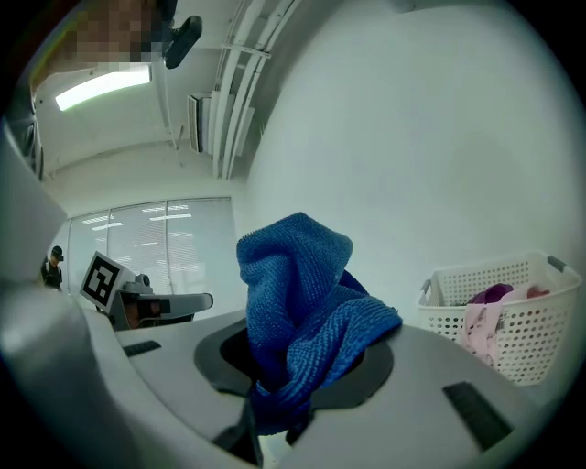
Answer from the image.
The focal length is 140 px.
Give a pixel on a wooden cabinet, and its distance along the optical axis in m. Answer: This image doesn't seem to have a wooden cabinet in it.
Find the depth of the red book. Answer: There isn't a red book in this view.
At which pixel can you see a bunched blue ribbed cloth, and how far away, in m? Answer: (294, 266), 0.073 meters
